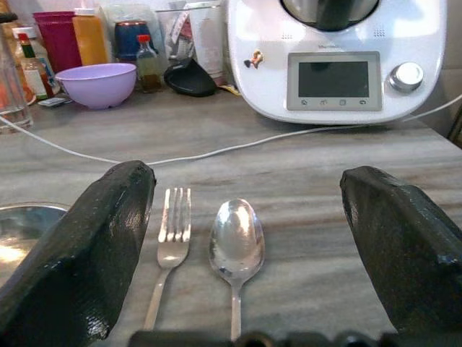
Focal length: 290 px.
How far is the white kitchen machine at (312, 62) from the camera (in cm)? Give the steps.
Real size ≈ 28.3 cm
Edges: (231, 62), (441, 62)
Size in pixels = 441 − 231 = 210 px
Distance from the camera = focal length × real size ÷ size in pixels = 290 × 28.3 ÷ 210 = 39.1 cm
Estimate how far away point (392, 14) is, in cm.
41.5
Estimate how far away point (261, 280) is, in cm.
20.3
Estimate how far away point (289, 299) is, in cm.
18.9
